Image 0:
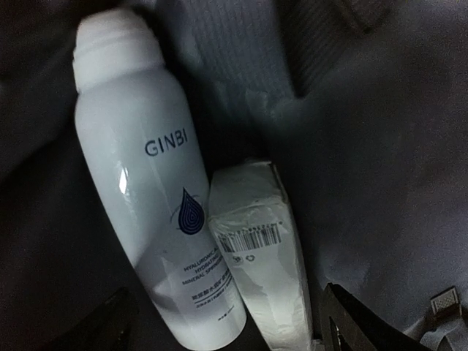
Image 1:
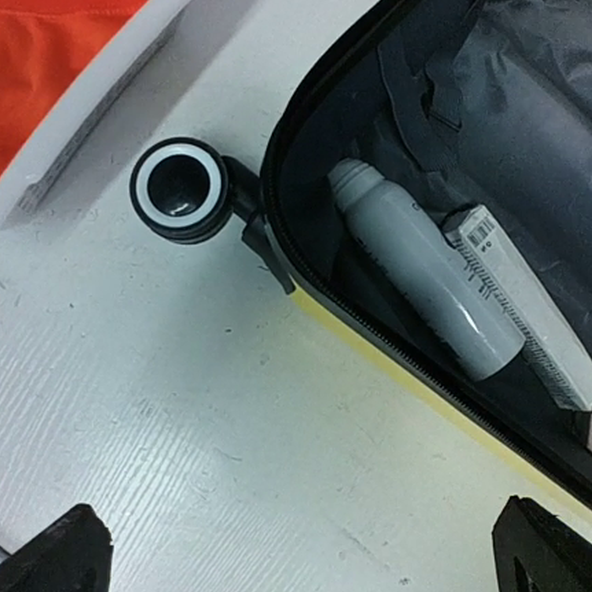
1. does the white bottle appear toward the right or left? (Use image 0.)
Left
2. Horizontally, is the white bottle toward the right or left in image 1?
Right
